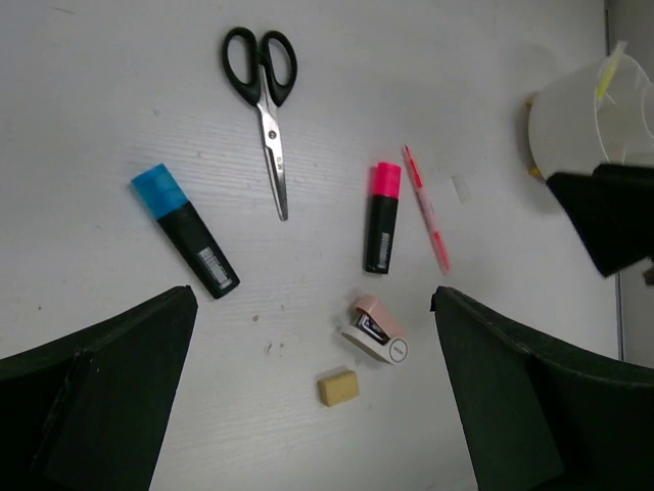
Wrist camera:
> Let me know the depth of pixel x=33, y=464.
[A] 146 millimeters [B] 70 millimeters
B
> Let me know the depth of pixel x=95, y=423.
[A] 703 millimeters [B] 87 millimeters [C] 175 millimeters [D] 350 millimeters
B
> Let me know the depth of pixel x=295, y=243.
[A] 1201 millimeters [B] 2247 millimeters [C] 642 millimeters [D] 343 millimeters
D
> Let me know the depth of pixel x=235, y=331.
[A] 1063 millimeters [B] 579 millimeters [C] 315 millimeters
C
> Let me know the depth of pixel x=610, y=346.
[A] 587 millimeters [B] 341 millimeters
A
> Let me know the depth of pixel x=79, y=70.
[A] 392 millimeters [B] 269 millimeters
B
